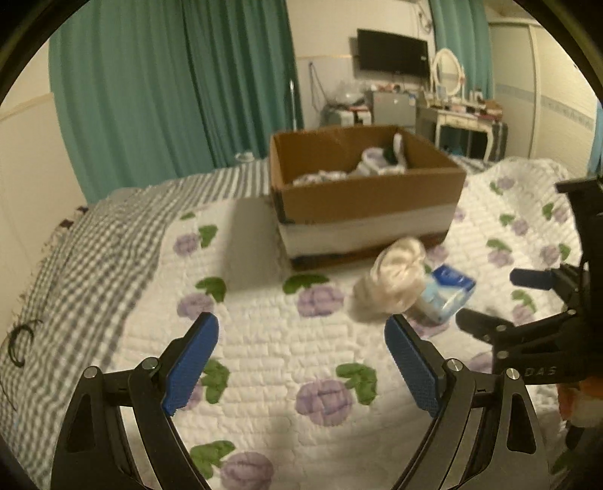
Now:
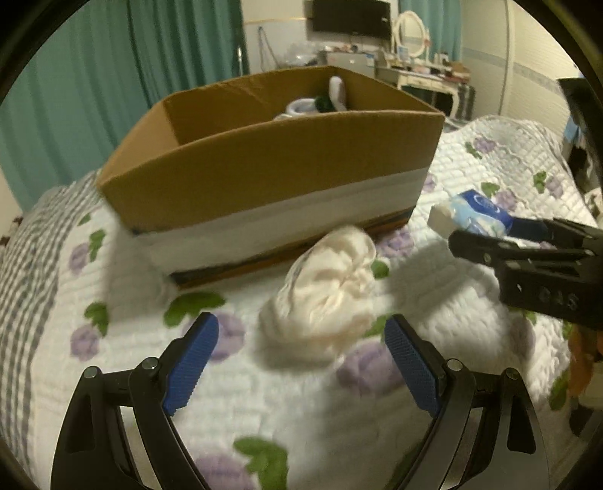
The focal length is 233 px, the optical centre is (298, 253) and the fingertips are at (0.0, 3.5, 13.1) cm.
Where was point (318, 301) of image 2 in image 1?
[394, 274]
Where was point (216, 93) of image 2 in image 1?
[313, 137]
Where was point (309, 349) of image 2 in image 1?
[388, 302]
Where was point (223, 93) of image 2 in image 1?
[318, 138]
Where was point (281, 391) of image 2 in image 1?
[368, 334]
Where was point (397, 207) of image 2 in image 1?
[438, 229]
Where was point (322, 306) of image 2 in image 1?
[396, 276]
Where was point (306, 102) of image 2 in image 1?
[376, 151]
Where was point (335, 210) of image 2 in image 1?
[402, 226]
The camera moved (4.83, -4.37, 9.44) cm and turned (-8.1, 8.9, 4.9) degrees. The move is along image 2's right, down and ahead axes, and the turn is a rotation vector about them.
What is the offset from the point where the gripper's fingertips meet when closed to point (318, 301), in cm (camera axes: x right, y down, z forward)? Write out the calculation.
In image 1: (394, 274)
Lens distortion: small
Without the rotation = (394, 274) rotated by (8.1, -8.9, -4.9) degrees = (354, 234)
Disparity in y = 234 - 301 = -67 px
Pixels from centre = 234 - 253 = -19 px
Depth = (focal length * move down - pixels from centre * move ahead) / disparity = (233 * (-4.37) - (-19) * 9.44) / (-67) = (-1018.21 - (-179.36)) / (-67) = -838.85 / (-67) = 12.5 cm
Right of the camera = (x - centre x) * depth / focal length = (318 - 298) * 12.5 / 233 = 1.1 cm
Down from the camera = (y - centre y) * depth / focal length = (301 - 253) * 12.5 / 233 = 2.6 cm
From the fingertips = (right, down, depth) - fingertips = (1.1, 2.6, 12.5) - (0.0, 3.5, 13.1) = (1.1, -0.9, -0.6) cm
Between the fingers? yes
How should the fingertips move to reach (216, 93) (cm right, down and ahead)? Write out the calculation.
In image 1: (313, 137)
Lens distortion: too large to triangulate
Depth ~ 20.4 cm
Right of the camera ~ -9.2 cm
Down from the camera ~ -18.0 cm
From the fingertips = (right, down, depth) - fingertips = (-9.2, -18.0, 20.4) - (0.0, 3.5, 13.1) = (-9.2, -21.5, 7.3) cm
Between the fingers? no
